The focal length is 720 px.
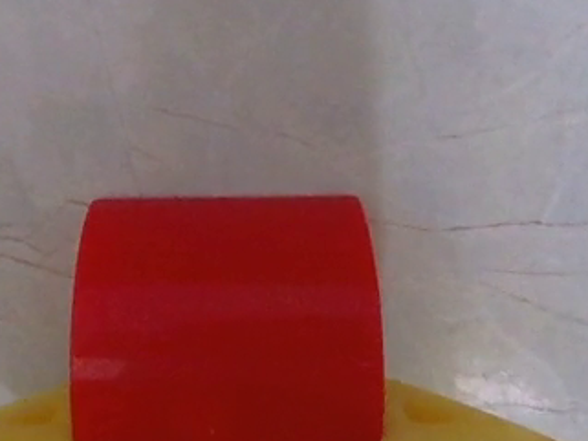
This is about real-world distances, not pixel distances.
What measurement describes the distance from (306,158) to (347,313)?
0.063ft

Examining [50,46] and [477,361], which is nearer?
[50,46]

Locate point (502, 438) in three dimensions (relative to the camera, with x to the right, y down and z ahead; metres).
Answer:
(0.021, 0.022, 0.078)

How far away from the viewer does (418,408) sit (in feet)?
0.28

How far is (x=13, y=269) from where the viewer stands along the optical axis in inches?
3.39

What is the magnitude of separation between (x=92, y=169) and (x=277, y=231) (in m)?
0.02

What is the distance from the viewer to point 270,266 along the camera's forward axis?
0.250ft

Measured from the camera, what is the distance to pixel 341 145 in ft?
0.27

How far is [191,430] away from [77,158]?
0.03 meters

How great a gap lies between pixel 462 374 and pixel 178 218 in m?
0.04

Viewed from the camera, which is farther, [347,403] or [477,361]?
[477,361]

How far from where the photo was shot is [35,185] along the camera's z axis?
82 mm

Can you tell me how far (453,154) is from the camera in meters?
0.09

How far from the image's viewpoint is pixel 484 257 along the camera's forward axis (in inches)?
3.57

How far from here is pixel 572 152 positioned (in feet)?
0.28

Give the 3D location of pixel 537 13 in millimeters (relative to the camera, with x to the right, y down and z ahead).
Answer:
(27, -23, 80)

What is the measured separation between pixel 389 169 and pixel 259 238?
0.02 meters

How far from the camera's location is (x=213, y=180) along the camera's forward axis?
8.4 cm

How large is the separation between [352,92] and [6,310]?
50mm

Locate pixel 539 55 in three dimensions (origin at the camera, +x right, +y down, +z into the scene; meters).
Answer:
(0.027, -0.019, 0.081)
